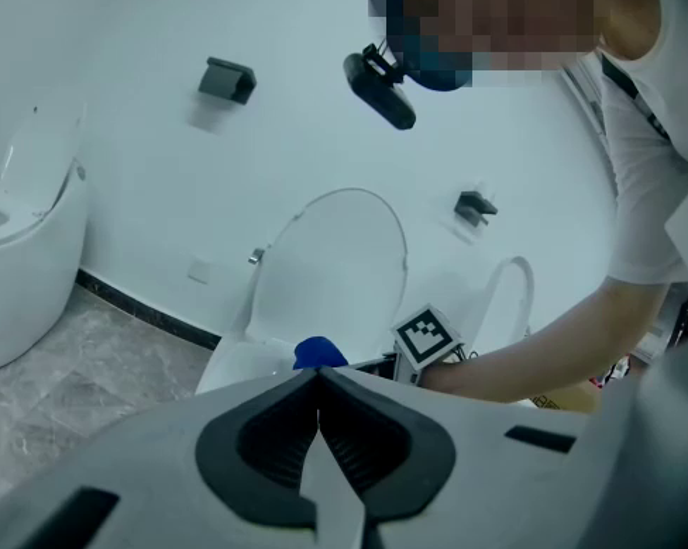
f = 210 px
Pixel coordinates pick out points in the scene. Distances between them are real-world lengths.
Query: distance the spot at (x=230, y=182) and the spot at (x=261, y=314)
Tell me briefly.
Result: Straight line: 20.2 inches.
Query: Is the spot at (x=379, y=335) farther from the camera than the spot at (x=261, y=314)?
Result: Yes
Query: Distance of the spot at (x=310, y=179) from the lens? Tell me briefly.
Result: 28.1 inches from the camera.
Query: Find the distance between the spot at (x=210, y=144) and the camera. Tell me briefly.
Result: It's 23.2 inches away.
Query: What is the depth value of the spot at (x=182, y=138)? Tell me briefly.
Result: I'd say 21.7 inches.
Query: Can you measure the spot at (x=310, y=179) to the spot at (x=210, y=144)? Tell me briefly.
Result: I get 15.4 inches.
